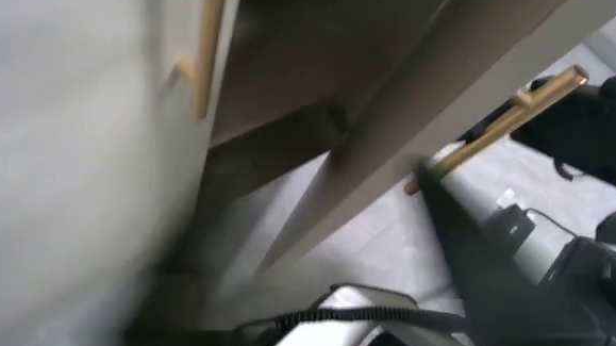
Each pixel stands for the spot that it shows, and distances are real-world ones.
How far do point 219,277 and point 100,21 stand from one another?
25.23 inches

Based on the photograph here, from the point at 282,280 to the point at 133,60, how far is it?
658 mm

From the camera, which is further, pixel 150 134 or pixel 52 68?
pixel 150 134

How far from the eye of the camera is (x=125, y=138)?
0.26 m

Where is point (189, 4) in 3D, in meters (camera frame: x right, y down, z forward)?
(-0.068, -0.096, 0.197)

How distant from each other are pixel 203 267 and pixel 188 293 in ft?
0.19

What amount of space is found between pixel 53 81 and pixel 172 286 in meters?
0.60

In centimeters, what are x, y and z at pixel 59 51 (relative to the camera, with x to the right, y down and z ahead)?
(-11.8, -5.8, 16.1)

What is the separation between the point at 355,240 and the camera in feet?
2.93

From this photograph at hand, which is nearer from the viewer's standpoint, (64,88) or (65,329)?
(64,88)

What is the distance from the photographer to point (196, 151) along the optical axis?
14.43 inches

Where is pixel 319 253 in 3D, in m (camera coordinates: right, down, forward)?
(0.028, 0.198, 0.845)

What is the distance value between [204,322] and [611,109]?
695mm

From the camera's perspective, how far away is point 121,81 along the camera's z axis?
0.680 ft

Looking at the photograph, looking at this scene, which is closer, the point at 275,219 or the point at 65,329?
the point at 65,329

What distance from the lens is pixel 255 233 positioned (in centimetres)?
80.1

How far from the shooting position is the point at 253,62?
49.3cm

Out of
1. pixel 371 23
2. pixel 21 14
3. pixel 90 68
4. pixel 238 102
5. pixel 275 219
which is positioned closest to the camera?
pixel 21 14

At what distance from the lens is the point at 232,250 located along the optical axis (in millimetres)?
762

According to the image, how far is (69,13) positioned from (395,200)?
36.85 inches

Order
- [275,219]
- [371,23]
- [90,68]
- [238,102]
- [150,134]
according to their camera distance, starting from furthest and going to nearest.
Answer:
1. [275,219]
2. [371,23]
3. [238,102]
4. [150,134]
5. [90,68]

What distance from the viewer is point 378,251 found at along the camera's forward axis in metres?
0.91

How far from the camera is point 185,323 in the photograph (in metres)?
0.67
